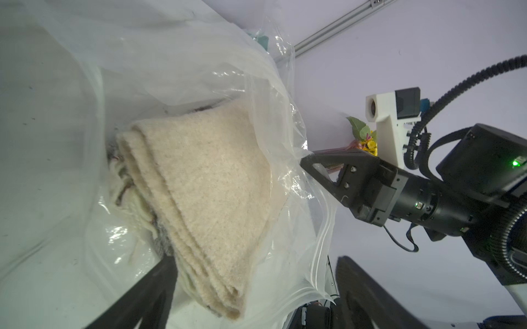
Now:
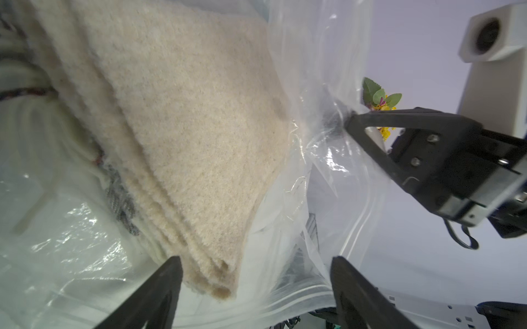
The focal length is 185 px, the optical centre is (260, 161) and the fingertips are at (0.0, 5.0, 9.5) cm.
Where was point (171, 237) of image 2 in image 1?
[197, 270]
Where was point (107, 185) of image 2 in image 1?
[157, 236]
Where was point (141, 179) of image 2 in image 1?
[179, 231]
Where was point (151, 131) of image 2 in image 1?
[185, 200]
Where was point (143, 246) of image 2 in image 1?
[178, 280]
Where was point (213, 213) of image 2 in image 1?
[226, 250]
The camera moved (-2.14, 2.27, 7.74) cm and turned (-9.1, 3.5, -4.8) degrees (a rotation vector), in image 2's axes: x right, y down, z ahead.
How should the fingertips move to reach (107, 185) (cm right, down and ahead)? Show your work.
Same point in image 1: (157, 236)
Lens distortion: small
Without the rotation = (157, 236) rotated by (9.1, -3.5, 4.8) degrees = (142, 197)
Parallax in x = 142 − 107 = 35 px
Pixels from centre = 142 − 260 = -118 px
Depth = (focal length × move right − pixels from centre × move ahead) / parallax = (185 × (-2.14) − (-118) × 7.74) / 35 = (-395.9 − (-913.32)) / 35 = 517.42 / 35 = 14.8 cm
Right of the camera = (x − centre x) × depth / focal length = (107 − 260) × 14.8 / 185 = -12.2 cm
Down from the camera = (y − centre y) × depth / focal length = (185 − 161) × 14.8 / 185 = 1.9 cm
Offset = (right, down, depth) − fingertips = (-12.2, 1.9, 14.8) − (0.0, 5.0, 9.5) = (-12.2, -3.1, 5.3) cm
Would the fingertips close on that exact spot? no
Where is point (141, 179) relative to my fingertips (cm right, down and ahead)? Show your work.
Same point in image 1: (179, 231)
Lens distortion: small
Without the rotation = (179, 231) rotated by (9.1, -3.5, 4.8) degrees = (165, 193)
Parallax in x = 165 − 141 = 24 px
Pixels from centre = 165 − 260 = -95 px
Depth = (focal length × move right − pixels from centre × move ahead) / parallax = (185 × (-2.14) − (-95) × 7.74) / 24 = (-395.9 − (-735.3)) / 24 = 339.4 / 24 = 14.1 cm
Right of the camera = (x − centre x) × depth / focal length = (141 − 260) × 14.1 / 185 = -9.1 cm
Down from the camera = (y − centre y) × depth / focal length = (179 − 161) × 14.1 / 185 = 1.4 cm
Offset = (right, down, depth) − fingertips = (-9.1, 1.4, 14.1) − (0.0, 5.0, 9.5) = (-9.1, -3.6, 4.6) cm
Would the fingertips close on that exact spot? no
